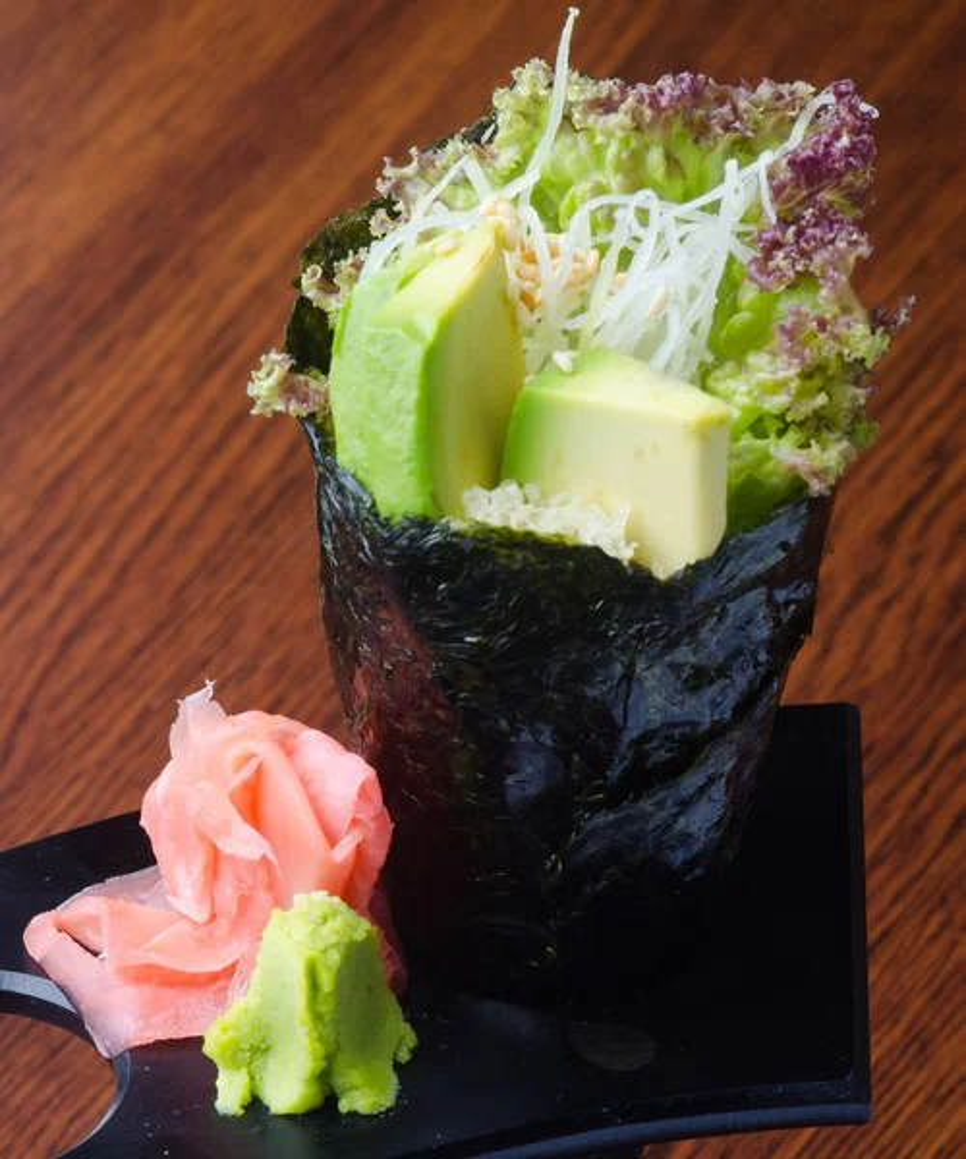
The real width of the nori seaweed wrapper at column 549, row 717 is roughly 6.2 centimeters.
The distance from the camera to the nori seaweed wrapper at column 549, row 717 comes out to 40.6 centimeters.
The green avocado at column 429, row 377 is roughly 2.3 centimeters across.
The length of the nori seaweed wrapper at column 549, row 717 is about 10.6 centimeters.
